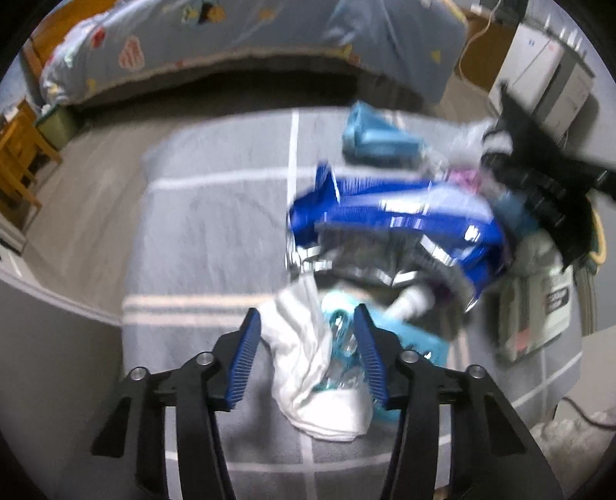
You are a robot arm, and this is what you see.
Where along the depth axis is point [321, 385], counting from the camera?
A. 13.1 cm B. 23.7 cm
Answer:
A
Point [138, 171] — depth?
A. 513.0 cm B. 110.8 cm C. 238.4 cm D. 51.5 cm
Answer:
D
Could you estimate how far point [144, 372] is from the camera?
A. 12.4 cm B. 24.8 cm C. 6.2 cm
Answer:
C
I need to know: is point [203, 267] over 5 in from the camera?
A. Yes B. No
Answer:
A
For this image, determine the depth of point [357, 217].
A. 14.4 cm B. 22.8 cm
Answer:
A
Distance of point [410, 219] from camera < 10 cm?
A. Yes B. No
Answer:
B
